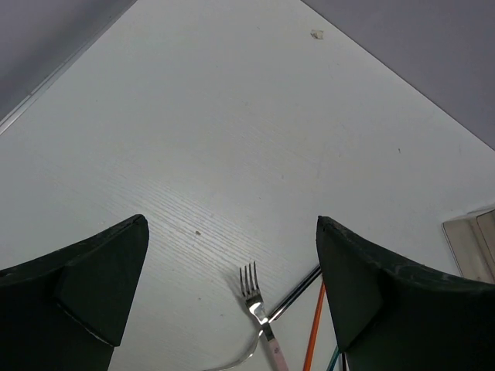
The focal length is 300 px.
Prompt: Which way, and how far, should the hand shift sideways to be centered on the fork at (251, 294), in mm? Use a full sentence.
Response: In the left-right direction, the fork at (251, 294) is displaced from the claw by 18 millimetres right.

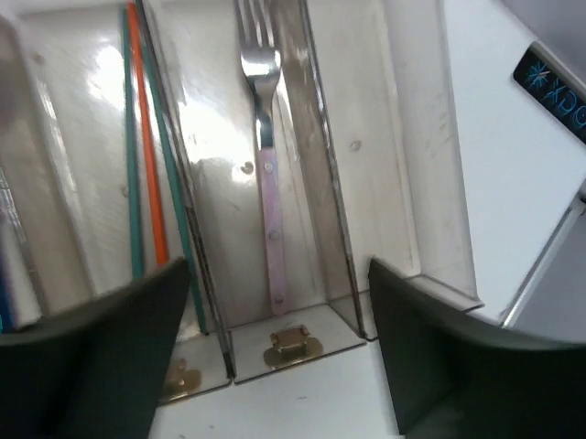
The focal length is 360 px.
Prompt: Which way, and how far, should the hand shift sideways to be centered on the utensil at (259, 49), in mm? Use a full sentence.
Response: In the left-right direction, the utensil at (259, 49) is displaced from the claw by 17 millimetres left.

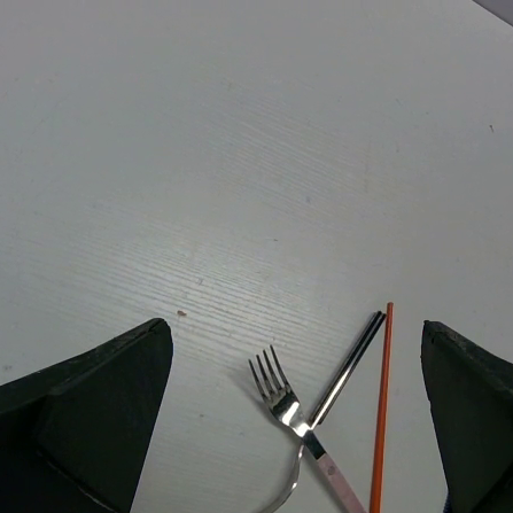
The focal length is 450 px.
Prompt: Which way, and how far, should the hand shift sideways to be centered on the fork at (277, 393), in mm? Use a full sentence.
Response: In the left-right direction, the fork at (277, 393) is displaced from the claw by 21 millimetres left.

